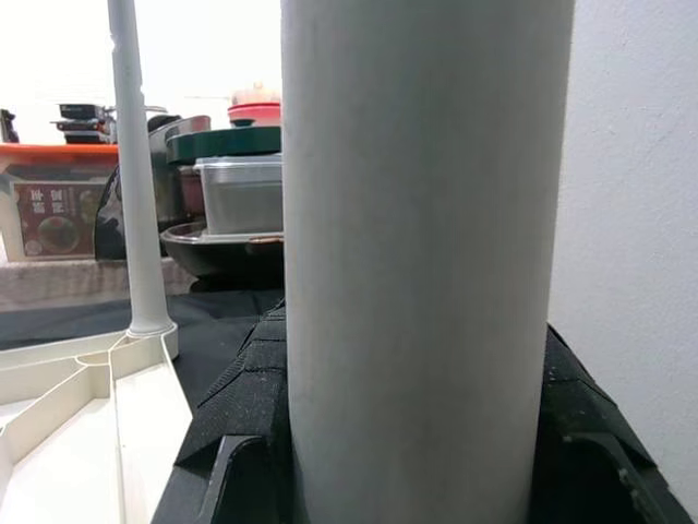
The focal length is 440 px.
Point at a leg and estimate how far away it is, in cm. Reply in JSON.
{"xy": [425, 251], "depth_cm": 5.6}
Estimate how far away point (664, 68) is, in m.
0.303
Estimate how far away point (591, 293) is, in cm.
37.0
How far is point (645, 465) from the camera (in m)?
0.058
